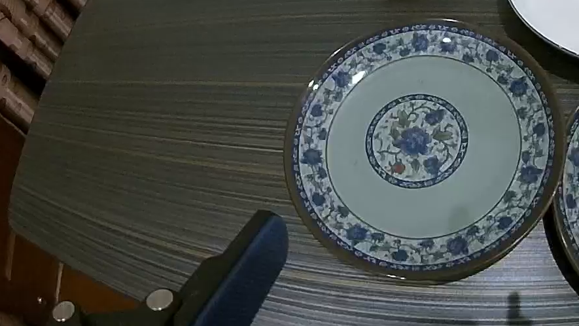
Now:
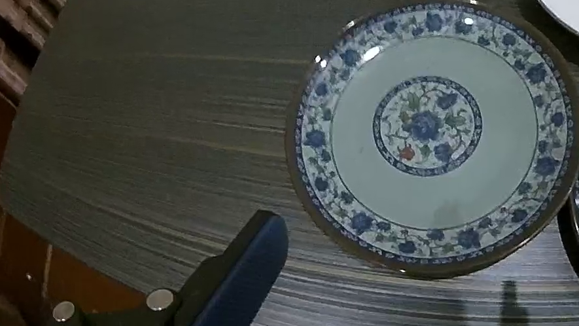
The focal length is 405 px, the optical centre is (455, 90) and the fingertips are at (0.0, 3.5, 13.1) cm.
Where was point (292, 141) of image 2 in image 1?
[290, 159]
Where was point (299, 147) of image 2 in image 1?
[297, 165]
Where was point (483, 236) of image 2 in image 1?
[471, 243]
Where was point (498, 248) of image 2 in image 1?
[485, 254]
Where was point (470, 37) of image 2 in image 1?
[455, 55]
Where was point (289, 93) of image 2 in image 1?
[286, 114]
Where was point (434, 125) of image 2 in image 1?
[422, 140]
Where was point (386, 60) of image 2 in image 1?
[377, 80]
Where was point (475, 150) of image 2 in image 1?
[462, 162]
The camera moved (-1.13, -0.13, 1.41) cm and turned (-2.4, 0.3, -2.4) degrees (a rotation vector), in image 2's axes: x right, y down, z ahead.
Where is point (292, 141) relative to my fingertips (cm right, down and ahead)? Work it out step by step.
In image 1: (290, 159)
Lens distortion: too large to triangulate
Estimated depth ≈ 24.9 cm
Right of the camera ≈ -10.7 cm
Down from the camera ≈ 3.3 cm
Offset = (right, down, depth) − fingertips = (-10.7, 3.3, 24.9) − (0.0, 3.5, 13.1) = (-10.7, -0.2, 11.8) cm
Between the fingers? no
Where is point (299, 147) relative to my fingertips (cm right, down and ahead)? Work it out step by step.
In image 1: (297, 165)
Lens distortion: too large to triangulate
Estimated depth ≈ 25.0 cm
Right of the camera ≈ -10.2 cm
Down from the camera ≈ 3.7 cm
Offset = (right, down, depth) − fingertips = (-10.2, 3.7, 25.0) − (0.0, 3.5, 13.1) = (-10.2, 0.2, 11.9) cm
Between the fingers? no
